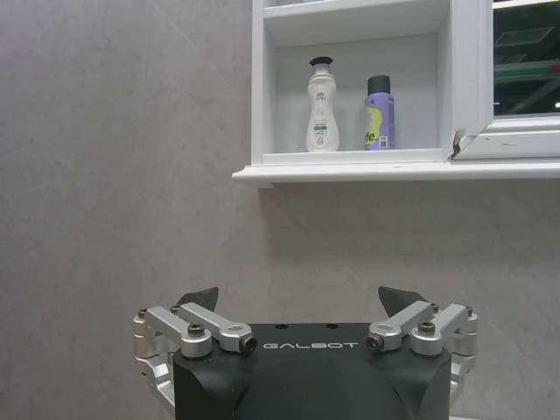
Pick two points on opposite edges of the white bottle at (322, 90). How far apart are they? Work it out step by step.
Actual size ≈ 14.1 cm
Opposite edges: (322, 57), (322, 150)
Size in pixels = 150 - 57 = 93 px
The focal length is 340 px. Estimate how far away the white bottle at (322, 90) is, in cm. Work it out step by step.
Distance = focal length * actual size / size in pixels = 340 * 14.1 / 93 = 51.5 cm
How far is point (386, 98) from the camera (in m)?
0.51
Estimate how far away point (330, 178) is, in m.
0.48
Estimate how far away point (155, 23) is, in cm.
65.0
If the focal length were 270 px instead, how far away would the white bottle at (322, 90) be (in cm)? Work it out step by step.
Distance = focal length * actual size / size in pixels = 270 * 14.1 / 93 = 40.9 cm
